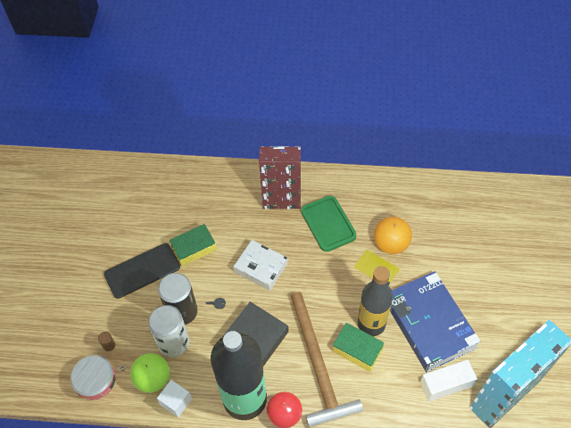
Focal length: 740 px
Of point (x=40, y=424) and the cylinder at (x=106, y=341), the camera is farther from point (x=40, y=424).
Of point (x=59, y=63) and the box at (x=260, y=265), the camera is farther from point (x=59, y=63).
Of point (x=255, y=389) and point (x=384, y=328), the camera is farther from point (x=384, y=328).
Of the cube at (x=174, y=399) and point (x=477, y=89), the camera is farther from point (x=477, y=89).
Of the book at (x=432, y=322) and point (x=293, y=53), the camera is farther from point (x=293, y=53).
